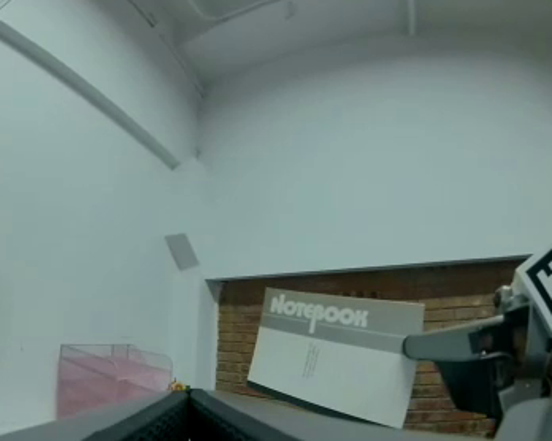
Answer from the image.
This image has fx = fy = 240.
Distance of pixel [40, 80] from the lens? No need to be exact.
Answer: Looking through the camera, pixel [40, 80] is about 24 in away.
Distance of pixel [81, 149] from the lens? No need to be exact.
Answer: Looking through the camera, pixel [81, 149] is about 31 in away.
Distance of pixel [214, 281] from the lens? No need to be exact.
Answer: Looking through the camera, pixel [214, 281] is about 53 in away.
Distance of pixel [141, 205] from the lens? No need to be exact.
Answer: Looking through the camera, pixel [141, 205] is about 43 in away.
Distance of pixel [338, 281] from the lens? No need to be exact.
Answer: Looking through the camera, pixel [338, 281] is about 49 in away.
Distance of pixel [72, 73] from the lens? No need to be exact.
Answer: Looking through the camera, pixel [72, 73] is about 29 in away.
